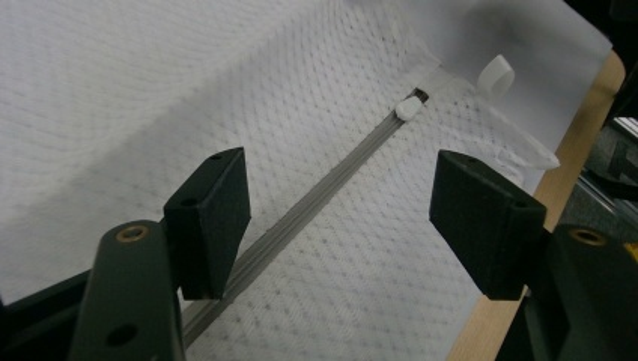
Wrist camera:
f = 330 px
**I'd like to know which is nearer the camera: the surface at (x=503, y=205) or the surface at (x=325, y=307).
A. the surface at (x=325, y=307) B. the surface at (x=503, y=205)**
B

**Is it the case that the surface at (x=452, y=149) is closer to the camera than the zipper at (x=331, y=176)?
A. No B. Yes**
A

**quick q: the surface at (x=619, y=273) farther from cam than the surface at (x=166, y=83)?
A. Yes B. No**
B

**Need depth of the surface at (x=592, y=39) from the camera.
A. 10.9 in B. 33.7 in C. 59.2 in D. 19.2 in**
A

